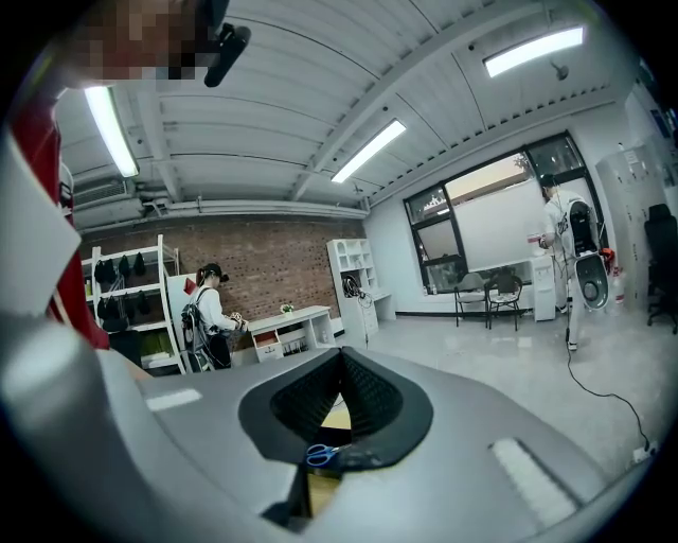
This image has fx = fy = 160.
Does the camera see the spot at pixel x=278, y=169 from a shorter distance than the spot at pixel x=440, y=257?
yes
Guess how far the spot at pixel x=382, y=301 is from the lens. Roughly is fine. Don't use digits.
three hundred twenty-eight centimetres
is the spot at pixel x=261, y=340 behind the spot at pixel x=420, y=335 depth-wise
no
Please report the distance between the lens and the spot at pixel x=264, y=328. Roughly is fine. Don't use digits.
one hundred eighty-five centimetres
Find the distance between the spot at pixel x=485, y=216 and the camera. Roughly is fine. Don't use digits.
two hundred five centimetres
